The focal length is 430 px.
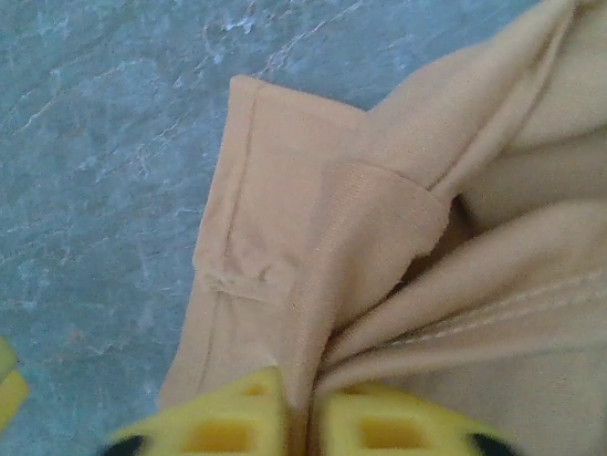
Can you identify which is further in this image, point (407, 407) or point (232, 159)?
point (232, 159)

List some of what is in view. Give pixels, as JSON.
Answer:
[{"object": "cloth", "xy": [312, 217]}]

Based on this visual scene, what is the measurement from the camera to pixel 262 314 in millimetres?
239

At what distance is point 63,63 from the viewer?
0.322 m

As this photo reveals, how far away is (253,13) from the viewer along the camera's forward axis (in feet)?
0.797

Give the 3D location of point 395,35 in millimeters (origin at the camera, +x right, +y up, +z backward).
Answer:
(44, 92, -205)

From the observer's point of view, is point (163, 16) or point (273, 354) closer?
point (273, 354)

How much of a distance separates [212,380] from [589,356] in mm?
191

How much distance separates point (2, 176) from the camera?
358 mm

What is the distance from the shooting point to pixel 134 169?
0.938 ft

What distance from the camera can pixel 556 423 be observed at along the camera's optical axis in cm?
15.6

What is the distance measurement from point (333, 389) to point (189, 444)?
0.027 metres

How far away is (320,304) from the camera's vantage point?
7.7 cm

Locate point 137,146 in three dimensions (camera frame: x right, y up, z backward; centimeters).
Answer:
(-11.0, 5.4, -28.5)

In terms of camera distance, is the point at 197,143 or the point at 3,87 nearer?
the point at 197,143

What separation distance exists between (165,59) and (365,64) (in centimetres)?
13.7

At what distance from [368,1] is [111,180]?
0.662 feet

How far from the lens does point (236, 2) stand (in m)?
0.248
